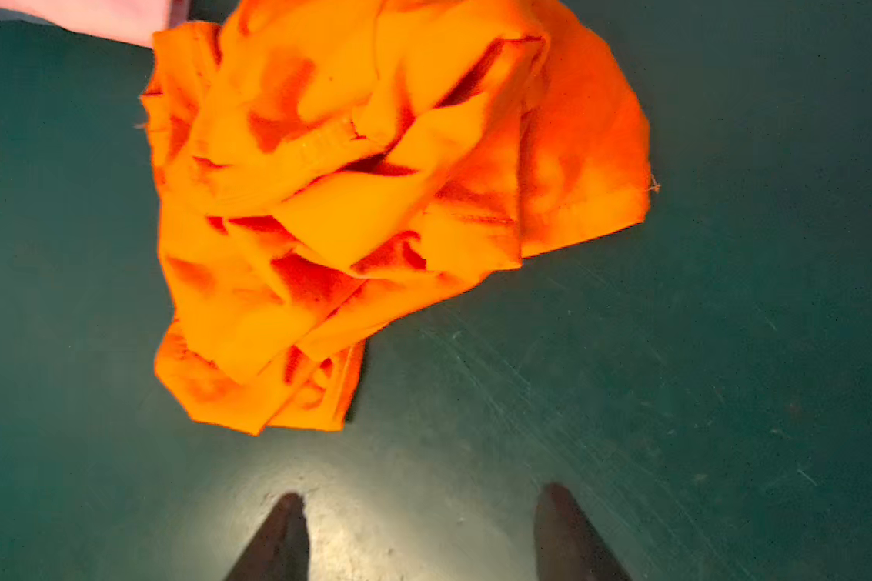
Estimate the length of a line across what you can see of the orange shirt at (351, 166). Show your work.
Real size ~ 16.9 cm
Opposite edges: (239, 4), (442, 298)
Size in the image = sqrt((442 - 239)**2 + (298 - 4)**2) = 357 px
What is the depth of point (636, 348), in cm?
23.1
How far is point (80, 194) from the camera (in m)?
0.361
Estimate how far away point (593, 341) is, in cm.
23.7
